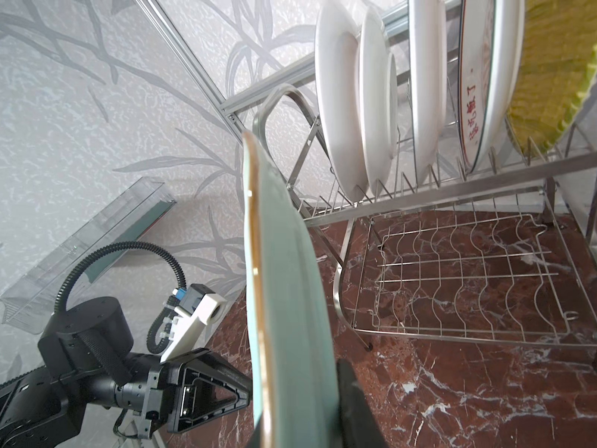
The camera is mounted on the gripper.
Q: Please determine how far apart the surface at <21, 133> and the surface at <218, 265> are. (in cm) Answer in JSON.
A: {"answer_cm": 51.9}
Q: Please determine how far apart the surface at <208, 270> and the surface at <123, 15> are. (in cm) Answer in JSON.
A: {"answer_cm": 65.5}
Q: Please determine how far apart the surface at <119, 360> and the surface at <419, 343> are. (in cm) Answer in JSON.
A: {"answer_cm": 44.1}
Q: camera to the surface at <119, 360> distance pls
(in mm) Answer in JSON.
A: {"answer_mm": 302}
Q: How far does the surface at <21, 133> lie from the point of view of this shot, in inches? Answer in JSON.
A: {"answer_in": 21.6}
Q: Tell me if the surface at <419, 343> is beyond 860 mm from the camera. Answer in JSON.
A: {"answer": false}
